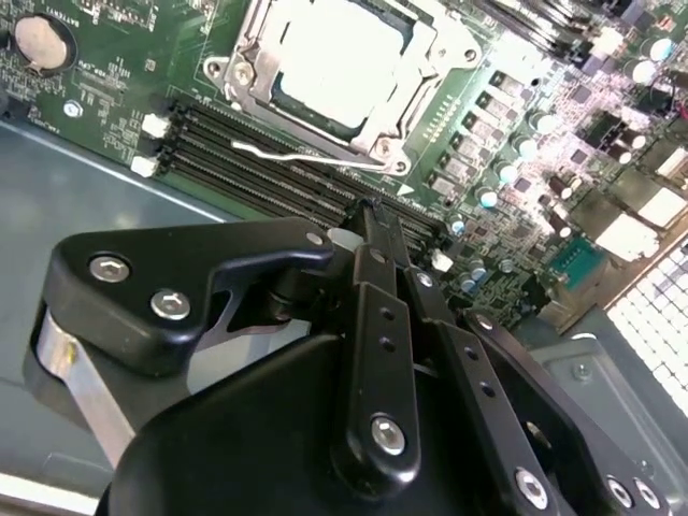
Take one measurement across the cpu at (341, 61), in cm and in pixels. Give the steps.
Actual size: about 4.9 cm
Edge pixels: (287, 34), (394, 87)
Size in pixels = sqrt((394 - 287)^2 + (87 - 34)^2) = 119 px
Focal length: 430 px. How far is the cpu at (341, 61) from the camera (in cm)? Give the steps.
Distance = focal length * actual size / size in pixels = 430 * 4.9 / 119 = 17.7 cm
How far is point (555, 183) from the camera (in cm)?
20.5
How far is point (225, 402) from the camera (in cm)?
6.6
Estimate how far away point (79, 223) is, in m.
0.169
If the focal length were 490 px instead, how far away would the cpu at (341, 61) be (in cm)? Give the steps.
Distance = focal length * actual size / size in pixels = 490 * 4.9 / 119 = 20.2 cm
